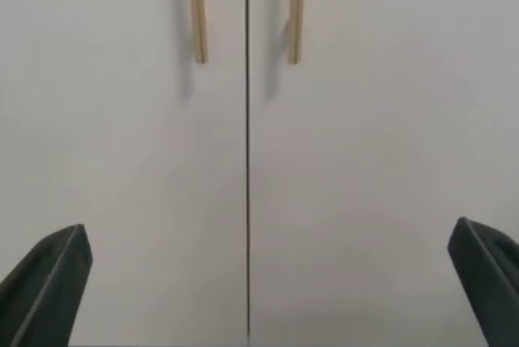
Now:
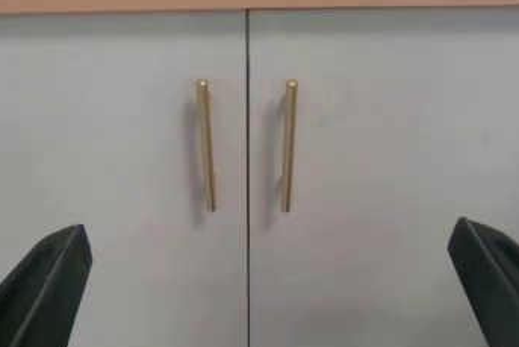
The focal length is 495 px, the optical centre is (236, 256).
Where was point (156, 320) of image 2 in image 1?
[139, 235]
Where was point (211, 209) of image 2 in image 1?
[200, 61]
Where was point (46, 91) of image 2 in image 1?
out of view
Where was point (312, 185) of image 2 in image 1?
[326, 33]
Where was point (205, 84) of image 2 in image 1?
out of view
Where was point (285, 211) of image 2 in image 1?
[293, 63]
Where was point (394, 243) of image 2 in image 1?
[424, 122]
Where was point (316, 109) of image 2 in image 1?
out of view
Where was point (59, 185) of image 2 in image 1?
[13, 34]
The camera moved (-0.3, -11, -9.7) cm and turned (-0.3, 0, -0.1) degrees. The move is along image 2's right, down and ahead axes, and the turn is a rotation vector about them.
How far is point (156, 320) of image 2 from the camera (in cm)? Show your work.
Same point in image 1: (139, 235)
Lens distortion: small
Without the rotation = (139, 235) rotated by (0.3, 0, 0.1) degrees = (139, 232)
Disparity in y = 232 - 320 = -88 px
Pixels from centre = 232 - 256 = -24 px
Depth = (focal length * move down - pixels from centre * move ahead) / disparity = (495 * (-11) - (-24) * (-9.7)) / (-88) = (-5445 - 232.8) / (-88) = -5677.8 / (-88) = 64.5 cm
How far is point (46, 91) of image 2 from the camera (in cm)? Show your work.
Same point in image 1: out of view, so can't triangulate
Depth by eye ≈ 42.2 cm
